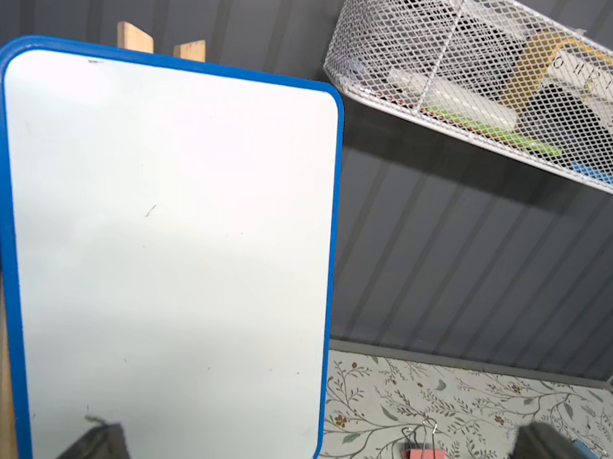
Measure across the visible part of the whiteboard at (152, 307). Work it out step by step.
Physical size ≈ 21.6 cm
Opposite edges: (3, 307), (331, 307)
Apparent size = 331 - 3 = 328 px
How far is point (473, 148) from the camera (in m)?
0.524
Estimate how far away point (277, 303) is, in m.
0.301
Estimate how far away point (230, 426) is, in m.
0.289
